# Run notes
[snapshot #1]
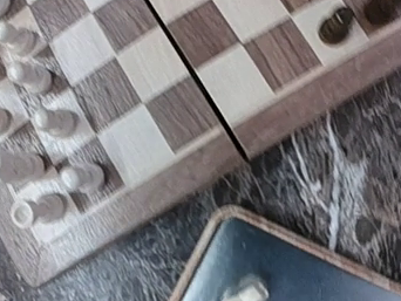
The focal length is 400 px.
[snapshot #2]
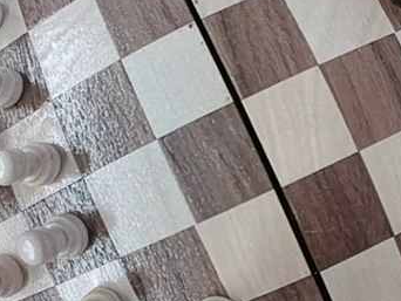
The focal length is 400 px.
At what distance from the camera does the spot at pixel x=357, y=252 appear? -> The scene depth at the spot at pixel x=357, y=252 is 4.7 inches.
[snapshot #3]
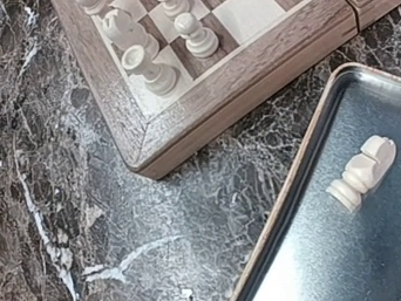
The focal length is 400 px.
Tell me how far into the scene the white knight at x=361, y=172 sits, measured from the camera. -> Looking through the camera, the white knight at x=361, y=172 is about 6.7 inches away.
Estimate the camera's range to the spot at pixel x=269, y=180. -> From the viewpoint of this photo, the spot at pixel x=269, y=180 is 8.1 inches away.
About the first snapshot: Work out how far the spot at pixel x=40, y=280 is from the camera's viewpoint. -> The scene depth at the spot at pixel x=40, y=280 is 8.2 inches.
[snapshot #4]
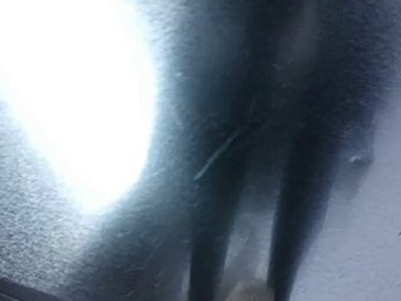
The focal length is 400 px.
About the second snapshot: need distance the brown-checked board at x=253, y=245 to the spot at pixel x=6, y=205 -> Between the brown-checked board at x=253, y=245 and the spot at pixel x=6, y=205, the distance is 3.7 inches.
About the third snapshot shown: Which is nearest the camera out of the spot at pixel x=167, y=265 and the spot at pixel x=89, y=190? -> Between the spot at pixel x=167, y=265 and the spot at pixel x=89, y=190, the lens is nearest to the spot at pixel x=167, y=265.
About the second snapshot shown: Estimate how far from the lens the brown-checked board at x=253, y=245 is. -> The range from the camera to the brown-checked board at x=253, y=245 is 5.0 inches.
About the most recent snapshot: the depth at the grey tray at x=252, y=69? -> The distance between the lens and the grey tray at x=252, y=69 is 2.6 inches.
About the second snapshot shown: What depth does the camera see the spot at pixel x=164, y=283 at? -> The depth of the spot at pixel x=164, y=283 is 5.1 inches.
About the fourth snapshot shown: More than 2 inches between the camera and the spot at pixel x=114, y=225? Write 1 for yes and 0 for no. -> 1
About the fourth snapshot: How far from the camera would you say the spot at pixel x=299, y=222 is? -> The depth of the spot at pixel x=299, y=222 is 3.2 inches.
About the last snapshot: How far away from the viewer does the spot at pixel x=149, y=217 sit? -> The spot at pixel x=149, y=217 lies at roughly 3.3 inches from the camera.
